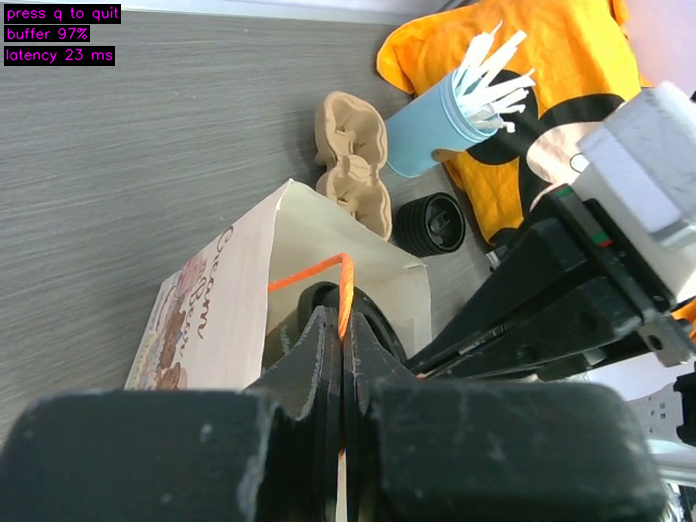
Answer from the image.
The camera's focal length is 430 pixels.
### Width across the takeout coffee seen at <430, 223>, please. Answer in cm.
11.0

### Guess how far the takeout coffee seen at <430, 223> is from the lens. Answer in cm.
62.8

